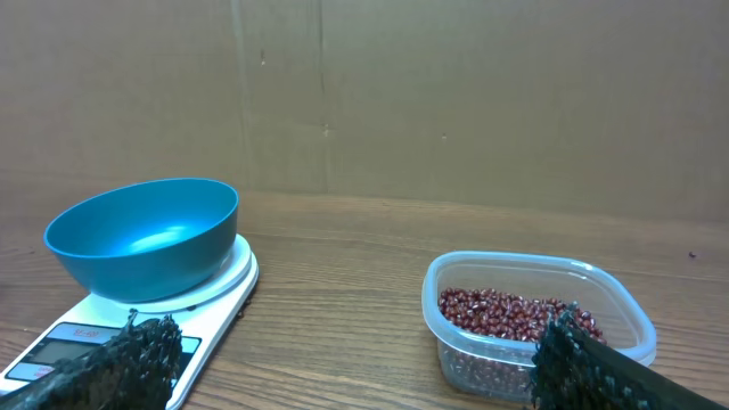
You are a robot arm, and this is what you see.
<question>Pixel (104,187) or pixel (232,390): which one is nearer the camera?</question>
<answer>Pixel (232,390).</answer>
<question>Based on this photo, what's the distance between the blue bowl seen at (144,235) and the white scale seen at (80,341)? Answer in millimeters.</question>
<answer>131mm.</answer>
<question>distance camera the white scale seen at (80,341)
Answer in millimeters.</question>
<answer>315mm.</answer>
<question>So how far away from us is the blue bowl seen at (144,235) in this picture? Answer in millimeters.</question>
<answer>417mm.</answer>
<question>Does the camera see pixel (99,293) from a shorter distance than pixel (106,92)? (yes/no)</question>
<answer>Yes.</answer>
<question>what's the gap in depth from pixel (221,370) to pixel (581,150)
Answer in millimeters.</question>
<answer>232mm.</answer>
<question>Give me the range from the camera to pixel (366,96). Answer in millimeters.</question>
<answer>575mm.</answer>
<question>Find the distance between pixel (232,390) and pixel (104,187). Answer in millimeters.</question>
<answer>582mm.</answer>
